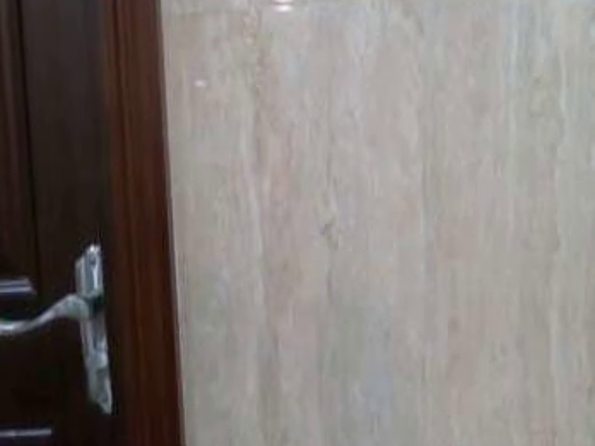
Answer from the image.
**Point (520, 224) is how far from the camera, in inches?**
The depth is 20.8 inches.

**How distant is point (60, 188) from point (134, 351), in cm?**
Straight line: 19.9 centimeters.

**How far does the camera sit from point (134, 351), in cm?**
The depth is 52.3 centimeters.

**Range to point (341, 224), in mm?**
Around 532 millimeters.

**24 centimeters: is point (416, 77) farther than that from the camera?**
Yes.

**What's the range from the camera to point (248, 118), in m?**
Close to 0.529 meters.

